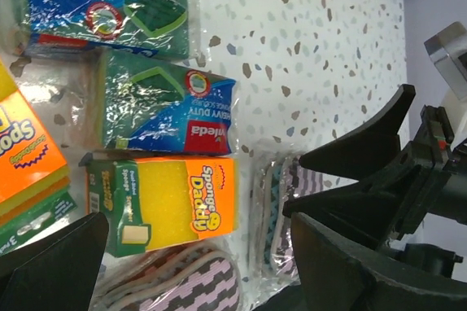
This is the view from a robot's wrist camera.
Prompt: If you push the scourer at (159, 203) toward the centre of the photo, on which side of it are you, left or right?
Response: left

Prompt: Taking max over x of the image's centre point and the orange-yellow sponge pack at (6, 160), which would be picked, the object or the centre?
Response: the centre

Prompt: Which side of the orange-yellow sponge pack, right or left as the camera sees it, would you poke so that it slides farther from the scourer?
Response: right

